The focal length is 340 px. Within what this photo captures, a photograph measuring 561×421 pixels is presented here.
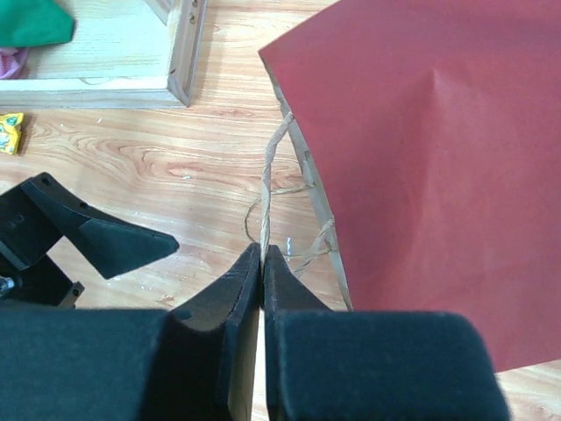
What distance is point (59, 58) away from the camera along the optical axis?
50.2 cm

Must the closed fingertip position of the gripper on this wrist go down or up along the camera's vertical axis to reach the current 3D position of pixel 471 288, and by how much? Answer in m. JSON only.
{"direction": "down", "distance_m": 0.020}

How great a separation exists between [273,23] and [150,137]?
0.701 ft

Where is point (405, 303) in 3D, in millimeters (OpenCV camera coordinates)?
(64, 48, 171)

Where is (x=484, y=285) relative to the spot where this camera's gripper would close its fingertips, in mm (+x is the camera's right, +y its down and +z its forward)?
(107, 18, 16)

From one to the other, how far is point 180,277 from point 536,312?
1.115 feet

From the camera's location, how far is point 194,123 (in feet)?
1.41

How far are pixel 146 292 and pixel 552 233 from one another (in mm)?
391

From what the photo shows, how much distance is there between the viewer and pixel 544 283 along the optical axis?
160mm

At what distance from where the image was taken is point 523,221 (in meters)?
0.16

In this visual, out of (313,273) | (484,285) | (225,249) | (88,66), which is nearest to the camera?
(484,285)

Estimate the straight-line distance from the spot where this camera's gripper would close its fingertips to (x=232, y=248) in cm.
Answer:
24.7

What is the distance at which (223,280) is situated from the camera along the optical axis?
100 millimetres

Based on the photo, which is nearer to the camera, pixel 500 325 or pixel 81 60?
pixel 500 325

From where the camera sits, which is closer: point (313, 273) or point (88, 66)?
point (313, 273)

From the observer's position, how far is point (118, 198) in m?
0.44

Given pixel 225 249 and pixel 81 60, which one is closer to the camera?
pixel 225 249

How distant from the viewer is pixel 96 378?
29mm

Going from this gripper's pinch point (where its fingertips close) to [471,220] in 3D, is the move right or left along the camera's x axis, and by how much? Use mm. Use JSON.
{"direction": "right", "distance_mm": 100}

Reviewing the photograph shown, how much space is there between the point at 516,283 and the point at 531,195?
4.3 cm

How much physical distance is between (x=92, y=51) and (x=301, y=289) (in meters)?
0.54

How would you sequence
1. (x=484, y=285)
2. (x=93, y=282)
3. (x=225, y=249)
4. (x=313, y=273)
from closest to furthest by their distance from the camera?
(x=484, y=285)
(x=313, y=273)
(x=225, y=249)
(x=93, y=282)

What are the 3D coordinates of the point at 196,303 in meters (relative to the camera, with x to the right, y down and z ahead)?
(-0.020, 0.023, 0.083)

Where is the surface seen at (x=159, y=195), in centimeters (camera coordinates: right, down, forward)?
(-14.9, -1.6, 42.6)

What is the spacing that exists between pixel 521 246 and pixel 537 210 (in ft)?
0.06

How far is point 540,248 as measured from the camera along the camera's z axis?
159 millimetres

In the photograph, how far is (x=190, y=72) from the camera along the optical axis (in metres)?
0.43
